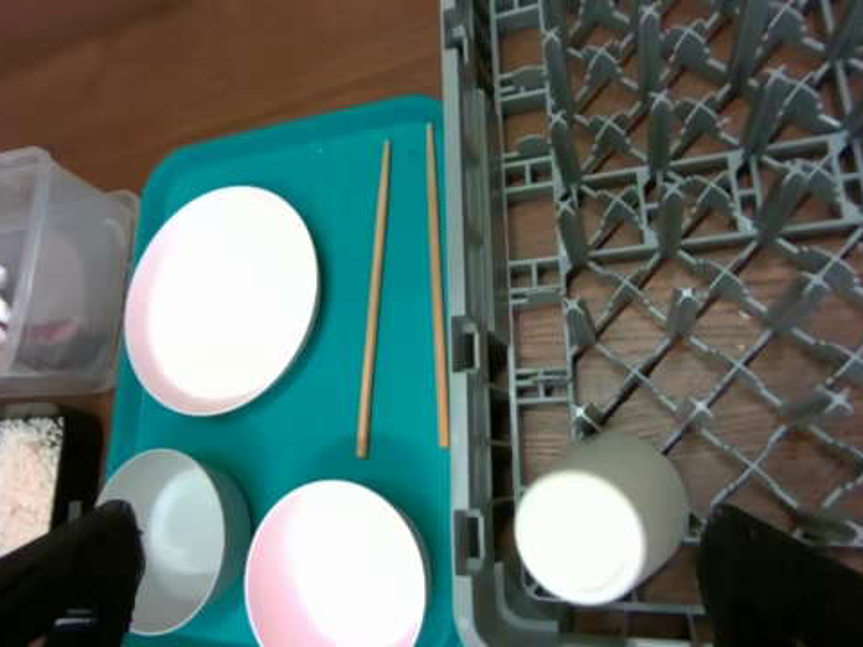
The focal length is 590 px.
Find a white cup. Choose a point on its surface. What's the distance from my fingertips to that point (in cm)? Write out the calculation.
Where the fingertips would meet: pixel (416, 535), depth: about 9.5 cm
White cup: pixel (604, 511), depth: about 23.9 cm
Ahead = object depth - fingertip depth = 23.9 - 9.5 = 14.4 cm
Right of the fingertips: about 7.7 cm
Down from the fingertips: about 4.3 cm
Distance = sqrt(ahead^2 + right^2 + down^2) = sqrt(14.4^2 + 7.7^2 + 4.3^2) = 16.9 cm
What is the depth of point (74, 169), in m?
0.594
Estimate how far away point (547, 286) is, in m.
0.362
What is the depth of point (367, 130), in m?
0.463
